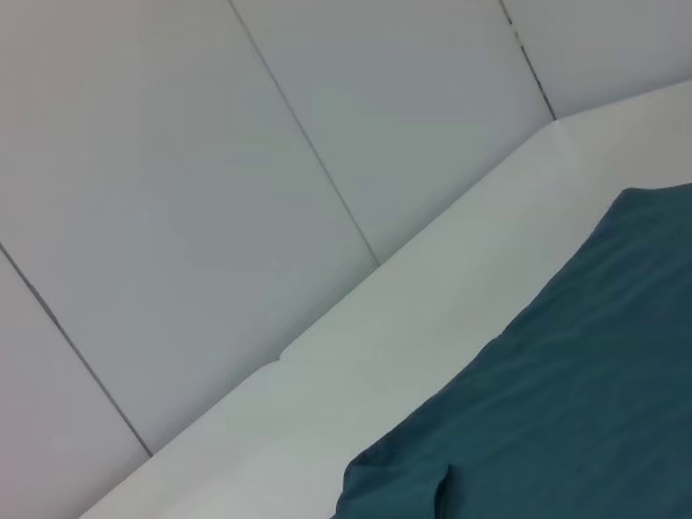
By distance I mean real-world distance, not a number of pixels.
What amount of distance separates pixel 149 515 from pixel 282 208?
0.41 metres

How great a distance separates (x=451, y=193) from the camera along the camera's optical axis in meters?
1.16

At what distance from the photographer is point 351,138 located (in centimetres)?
107.5

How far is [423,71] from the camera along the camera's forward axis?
113.4cm

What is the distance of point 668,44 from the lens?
1054 mm

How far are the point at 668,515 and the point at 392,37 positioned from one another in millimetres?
816

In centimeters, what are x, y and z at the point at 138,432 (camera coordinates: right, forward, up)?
(-23.5, 92.1, -19.7)

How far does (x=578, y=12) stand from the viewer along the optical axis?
1.12 metres

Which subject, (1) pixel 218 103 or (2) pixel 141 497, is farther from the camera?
(1) pixel 218 103

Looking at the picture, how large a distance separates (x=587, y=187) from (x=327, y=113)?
1.113 feet

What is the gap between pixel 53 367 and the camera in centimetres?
87.2

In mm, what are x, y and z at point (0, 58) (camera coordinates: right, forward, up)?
(-355, 848, 206)

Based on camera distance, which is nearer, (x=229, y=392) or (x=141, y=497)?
(x=141, y=497)

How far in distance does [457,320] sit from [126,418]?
395mm

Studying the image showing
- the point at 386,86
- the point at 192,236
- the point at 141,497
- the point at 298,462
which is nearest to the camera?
the point at 298,462

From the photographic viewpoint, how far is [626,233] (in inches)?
29.17

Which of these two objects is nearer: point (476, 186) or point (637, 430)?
point (637, 430)

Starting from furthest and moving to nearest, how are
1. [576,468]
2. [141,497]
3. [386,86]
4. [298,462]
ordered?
1. [386,86]
2. [141,497]
3. [298,462]
4. [576,468]

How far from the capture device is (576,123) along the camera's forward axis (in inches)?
45.93

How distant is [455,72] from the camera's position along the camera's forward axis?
1.16 metres

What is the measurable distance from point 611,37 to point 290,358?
1.967 ft

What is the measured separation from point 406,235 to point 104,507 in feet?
1.72

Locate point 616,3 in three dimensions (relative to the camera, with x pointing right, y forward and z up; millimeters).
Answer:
(342, 1073, 324)
